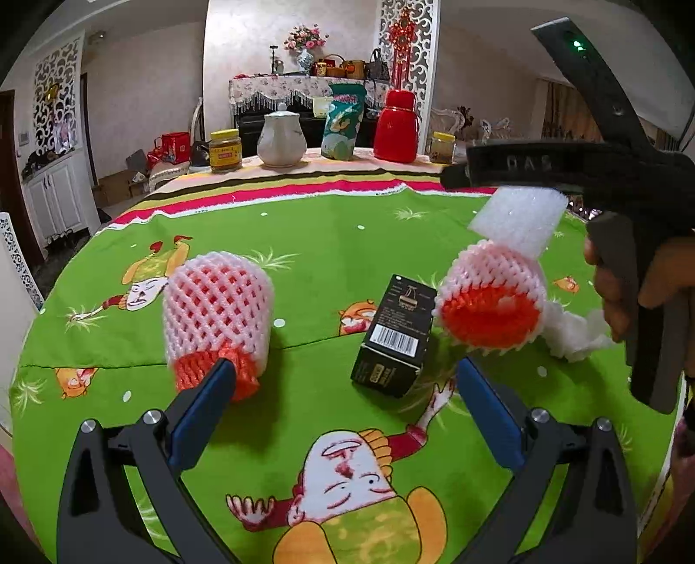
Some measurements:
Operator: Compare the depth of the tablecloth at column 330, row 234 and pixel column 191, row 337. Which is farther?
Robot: The tablecloth at column 330, row 234
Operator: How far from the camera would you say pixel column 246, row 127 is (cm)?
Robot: 171.1 cm
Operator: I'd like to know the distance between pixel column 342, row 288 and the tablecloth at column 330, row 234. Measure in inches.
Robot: 4.3 in
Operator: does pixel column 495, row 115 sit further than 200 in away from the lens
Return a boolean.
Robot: False
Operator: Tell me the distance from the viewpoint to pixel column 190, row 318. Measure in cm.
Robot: 13.8 cm
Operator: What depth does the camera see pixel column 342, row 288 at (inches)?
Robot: 10.1 in
